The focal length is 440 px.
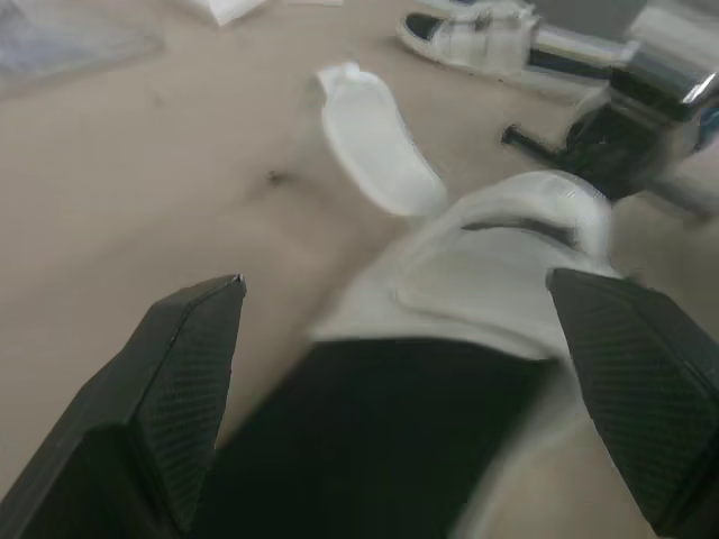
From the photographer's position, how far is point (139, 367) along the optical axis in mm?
62

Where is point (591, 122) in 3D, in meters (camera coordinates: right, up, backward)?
(0.130, 0.082, -0.251)

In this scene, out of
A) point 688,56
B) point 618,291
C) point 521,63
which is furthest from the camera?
point 521,63

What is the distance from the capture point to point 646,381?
6.9 cm

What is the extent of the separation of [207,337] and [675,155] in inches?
10.45

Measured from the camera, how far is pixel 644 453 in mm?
69

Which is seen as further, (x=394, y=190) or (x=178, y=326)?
(x=394, y=190)

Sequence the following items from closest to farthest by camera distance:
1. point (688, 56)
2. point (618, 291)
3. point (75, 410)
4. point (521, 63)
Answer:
point (75, 410) < point (618, 291) < point (688, 56) < point (521, 63)

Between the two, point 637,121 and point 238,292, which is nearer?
point 238,292

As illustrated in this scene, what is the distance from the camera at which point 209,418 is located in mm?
78

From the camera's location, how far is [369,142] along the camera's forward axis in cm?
22.3

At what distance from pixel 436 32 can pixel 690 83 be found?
357 millimetres

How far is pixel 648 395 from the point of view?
68 millimetres

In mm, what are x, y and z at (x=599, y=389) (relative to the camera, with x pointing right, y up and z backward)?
(44, -23, -82)

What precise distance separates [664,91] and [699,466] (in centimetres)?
21.1

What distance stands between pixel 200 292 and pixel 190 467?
3.1cm

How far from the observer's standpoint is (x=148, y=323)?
71mm

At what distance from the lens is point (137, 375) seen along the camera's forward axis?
61mm

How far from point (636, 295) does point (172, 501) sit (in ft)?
0.27

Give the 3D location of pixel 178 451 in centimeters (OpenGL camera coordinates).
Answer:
(-2.7, -2.8, -6.5)

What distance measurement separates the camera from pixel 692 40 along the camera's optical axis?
0.20 meters

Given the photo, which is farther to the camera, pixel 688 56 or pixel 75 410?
pixel 688 56

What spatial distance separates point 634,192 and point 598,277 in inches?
8.00
